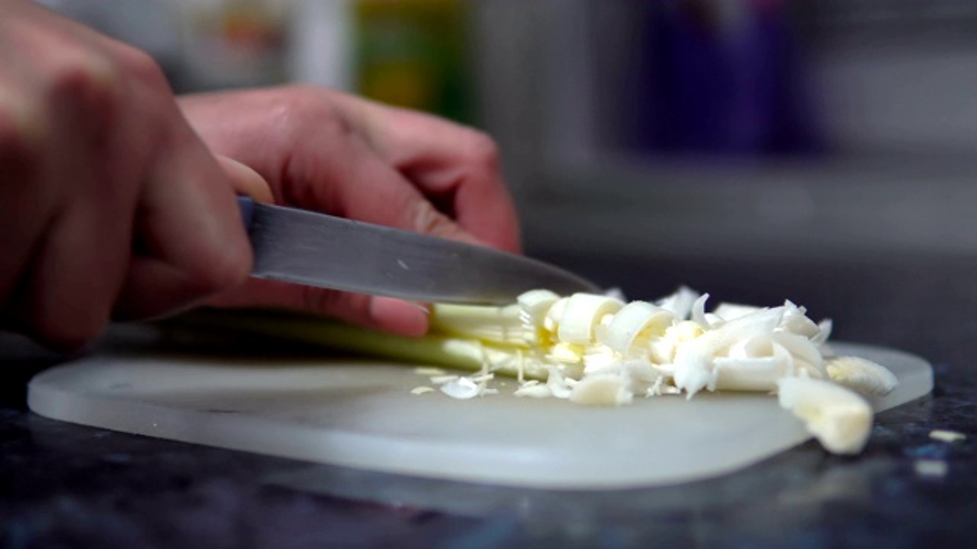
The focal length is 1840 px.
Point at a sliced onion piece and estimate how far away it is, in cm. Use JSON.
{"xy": [828, 412], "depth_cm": 46.1}
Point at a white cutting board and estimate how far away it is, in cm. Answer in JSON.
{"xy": [432, 423], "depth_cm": 48.0}
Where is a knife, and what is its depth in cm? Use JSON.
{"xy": [391, 261], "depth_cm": 53.7}
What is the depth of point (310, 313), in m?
0.621
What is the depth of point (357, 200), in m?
0.632
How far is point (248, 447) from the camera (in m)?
0.481
